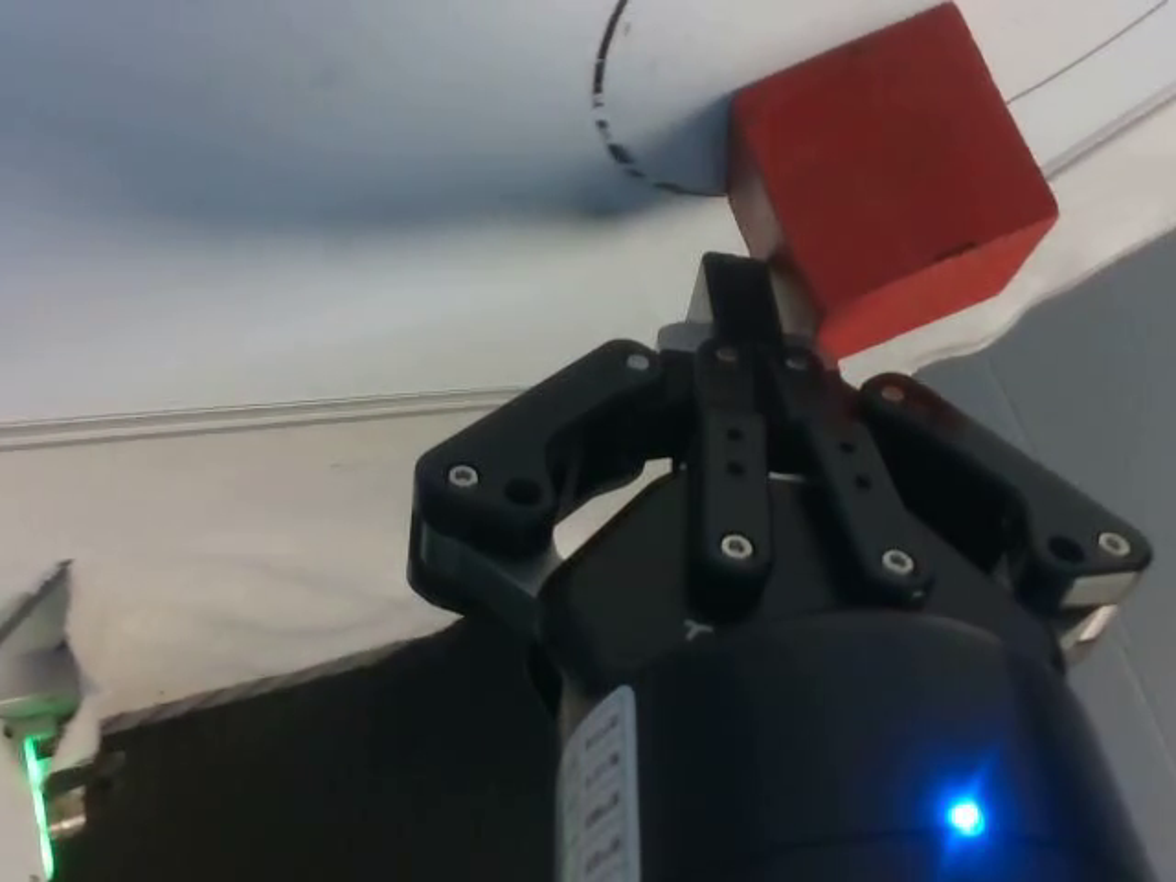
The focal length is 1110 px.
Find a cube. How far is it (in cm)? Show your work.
Pixel: (892, 175)
Endpoints: (845, 46), (954, 311)
Span in the image = √((954 − 845)² + (311 − 46)²) = 287 px
Physical span ≈ 5.8 cm
Distance from the camera = focal length × physical span ÷ span in the image = 1110 × 5.8 ÷ 287 = 22.4 cm
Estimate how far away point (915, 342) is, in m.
0.545
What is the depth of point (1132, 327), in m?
1.020
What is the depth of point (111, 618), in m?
0.522
